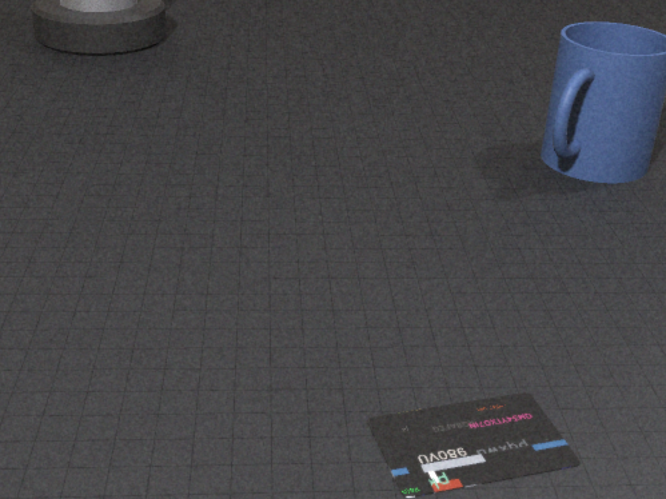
the card located at (470, 443) camera range (cm) ... 42.8
depth diff pixel (140, 12) - pixel (627, 94) (cm) ... 24.0
shallower of pixel (425, 310) and the mug located at (606, 100) ... pixel (425, 310)
nearer the camera, pixel (607, 71) or pixel (526, 382) ... pixel (526, 382)
distance camera to pixel (431, 454) (cm) ... 42.1
point-to-point distance the card located at (470, 443)–pixel (526, 382) (cm) ... 6.0
depth of pixel (67, 51) (cm) ... 88.1
